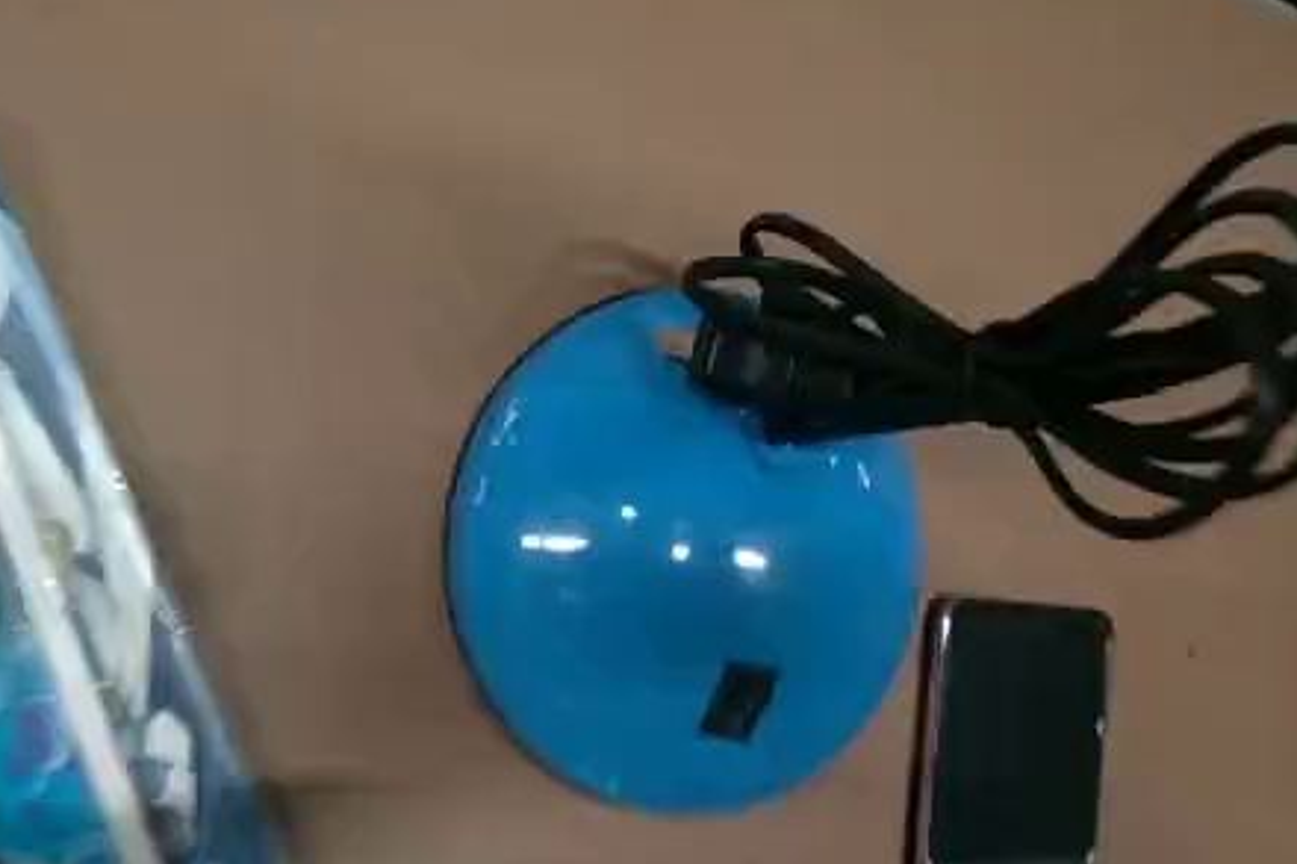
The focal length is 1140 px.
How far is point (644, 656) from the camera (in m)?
0.291
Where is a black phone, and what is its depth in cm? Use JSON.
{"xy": [1006, 827], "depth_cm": 35.8}
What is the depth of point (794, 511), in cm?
30.8
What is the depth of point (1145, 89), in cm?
38.3
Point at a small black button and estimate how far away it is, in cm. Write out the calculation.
Pixel: (744, 700)
Endpoints: (724, 738), (756, 665)
Apparent span = sqrt((756 - 724)^2 + (738 - 665)^2) = 80 px
Physical span: about 2.0 cm
Distance = focal length * physical span / apparent span = 1140 * 2.0 / 80 = 28.5 cm
